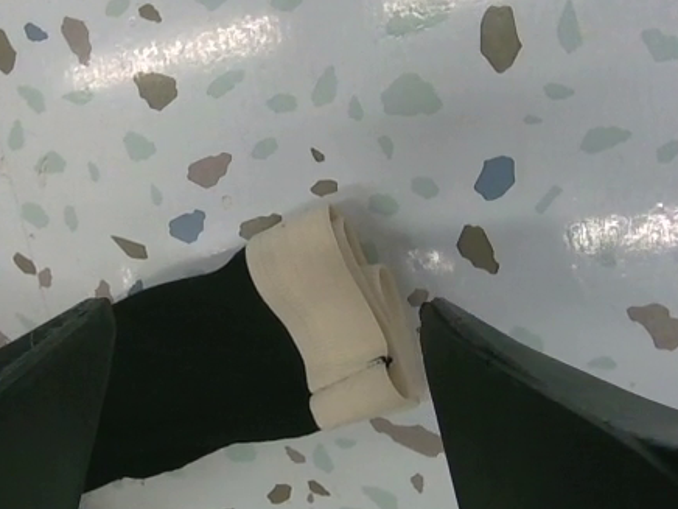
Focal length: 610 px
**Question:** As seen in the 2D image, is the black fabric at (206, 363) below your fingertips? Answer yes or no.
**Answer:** Yes.

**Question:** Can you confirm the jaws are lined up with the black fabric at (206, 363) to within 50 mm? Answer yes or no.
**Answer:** No.

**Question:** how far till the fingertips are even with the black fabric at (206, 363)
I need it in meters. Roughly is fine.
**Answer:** 0.04 m.

